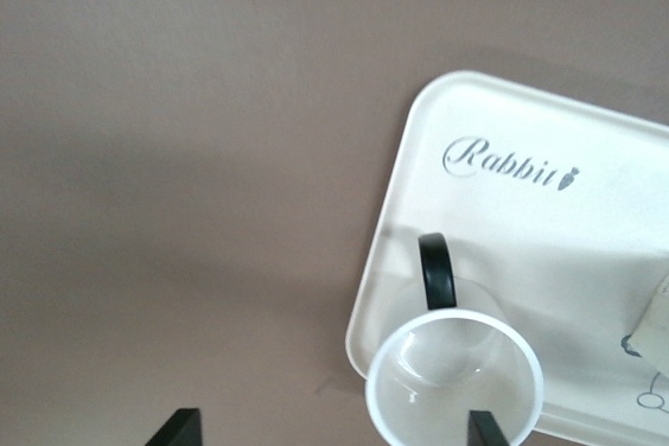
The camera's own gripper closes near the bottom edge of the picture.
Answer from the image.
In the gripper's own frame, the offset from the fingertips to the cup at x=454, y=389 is 7.6 cm to the right, 4.4 cm down and 16.4 cm forward.
